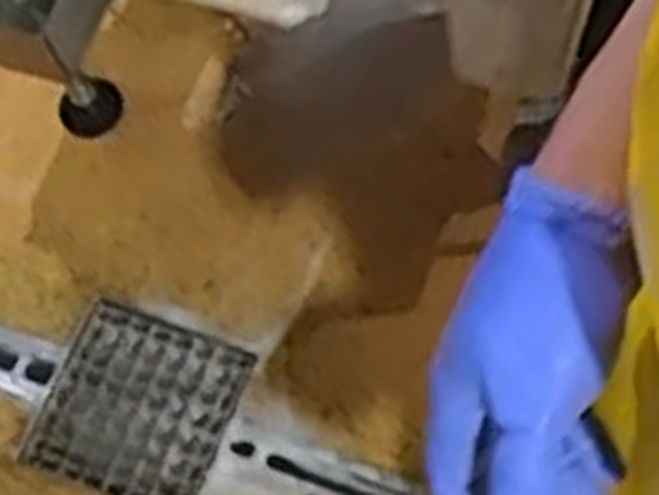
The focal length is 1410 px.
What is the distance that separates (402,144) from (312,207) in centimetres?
12.7

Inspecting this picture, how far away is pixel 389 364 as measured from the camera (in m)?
1.481

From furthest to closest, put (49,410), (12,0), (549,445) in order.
(49,410), (12,0), (549,445)

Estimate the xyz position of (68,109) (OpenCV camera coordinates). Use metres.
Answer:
(-0.289, -0.154, 1.584)

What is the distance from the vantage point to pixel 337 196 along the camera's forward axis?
5.070 ft

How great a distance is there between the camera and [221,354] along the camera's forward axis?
60.45 inches

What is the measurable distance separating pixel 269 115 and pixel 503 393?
44.28 inches

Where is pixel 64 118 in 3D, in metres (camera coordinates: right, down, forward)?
(-0.293, -0.143, 1.582)

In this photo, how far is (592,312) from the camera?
50.4 centimetres

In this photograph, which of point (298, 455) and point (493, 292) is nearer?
point (493, 292)

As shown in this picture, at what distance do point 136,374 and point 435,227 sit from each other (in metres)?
0.360

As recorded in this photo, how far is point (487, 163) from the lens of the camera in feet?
5.261

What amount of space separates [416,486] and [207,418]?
0.237m

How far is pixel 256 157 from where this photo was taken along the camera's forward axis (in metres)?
1.601

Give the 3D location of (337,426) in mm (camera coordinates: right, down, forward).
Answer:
(8, 184, 1461)

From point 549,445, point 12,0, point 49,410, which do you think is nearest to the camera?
point 549,445

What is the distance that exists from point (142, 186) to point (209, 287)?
0.450 ft

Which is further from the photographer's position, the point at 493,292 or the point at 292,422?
the point at 292,422

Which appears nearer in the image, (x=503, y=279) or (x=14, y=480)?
(x=503, y=279)

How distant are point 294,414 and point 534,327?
971mm

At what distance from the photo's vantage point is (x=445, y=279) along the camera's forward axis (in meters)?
1.520

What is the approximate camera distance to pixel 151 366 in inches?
60.28

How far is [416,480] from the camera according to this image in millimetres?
1436
